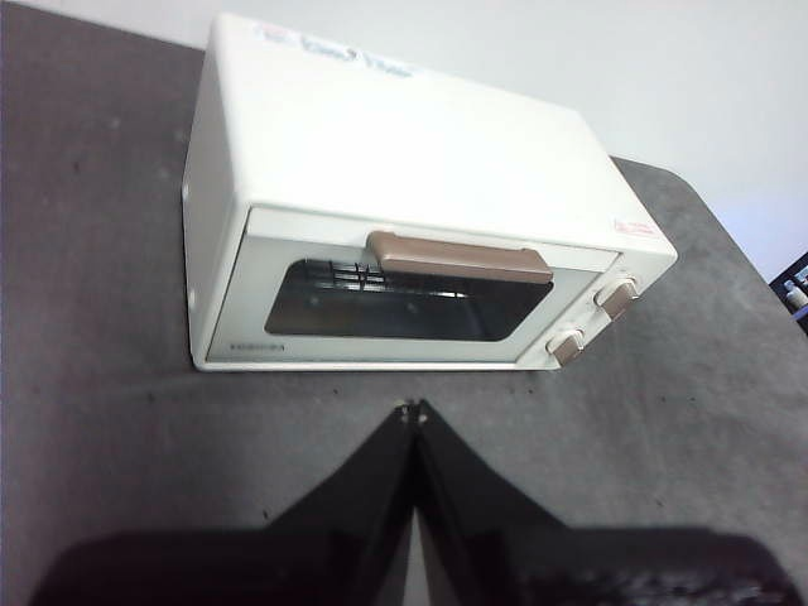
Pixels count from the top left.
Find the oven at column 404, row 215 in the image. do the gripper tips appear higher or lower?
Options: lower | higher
lower
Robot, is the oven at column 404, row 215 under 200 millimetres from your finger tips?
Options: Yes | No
No
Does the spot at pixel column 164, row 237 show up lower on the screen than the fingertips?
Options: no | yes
no
